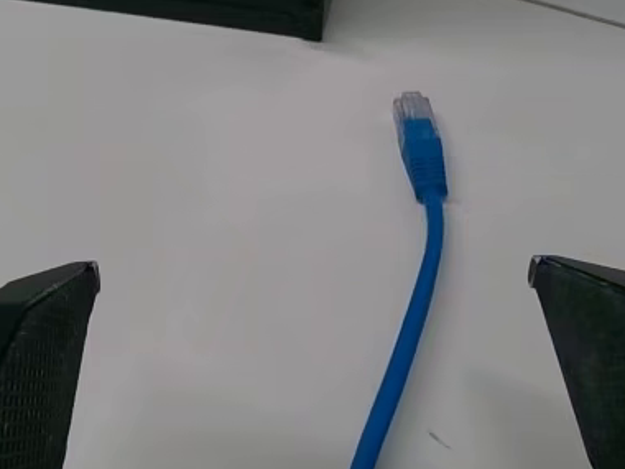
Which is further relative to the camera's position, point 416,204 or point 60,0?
point 60,0

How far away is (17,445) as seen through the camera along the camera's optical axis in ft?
0.221

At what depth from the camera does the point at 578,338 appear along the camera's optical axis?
9.4 cm

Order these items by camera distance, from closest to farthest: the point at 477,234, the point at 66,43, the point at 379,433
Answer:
the point at 379,433 < the point at 477,234 < the point at 66,43

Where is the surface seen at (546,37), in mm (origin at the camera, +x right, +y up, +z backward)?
(83, 71, -239)

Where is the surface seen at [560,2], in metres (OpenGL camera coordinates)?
(0.093, 0.088, -0.251)

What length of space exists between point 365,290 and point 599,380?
83 mm

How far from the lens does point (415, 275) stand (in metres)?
0.172

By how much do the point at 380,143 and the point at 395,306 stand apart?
5.9cm

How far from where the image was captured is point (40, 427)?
7.5 cm

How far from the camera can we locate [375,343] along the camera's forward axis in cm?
15.9

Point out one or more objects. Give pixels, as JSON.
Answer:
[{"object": "blue ethernet cable", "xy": [407, 323]}]

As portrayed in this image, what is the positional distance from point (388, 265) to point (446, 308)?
0.018 meters

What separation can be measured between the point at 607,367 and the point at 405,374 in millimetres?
67

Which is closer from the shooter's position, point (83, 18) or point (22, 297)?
point (22, 297)

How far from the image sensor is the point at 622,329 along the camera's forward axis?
0.273 feet

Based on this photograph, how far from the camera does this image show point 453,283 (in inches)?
6.72

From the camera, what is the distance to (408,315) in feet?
0.521
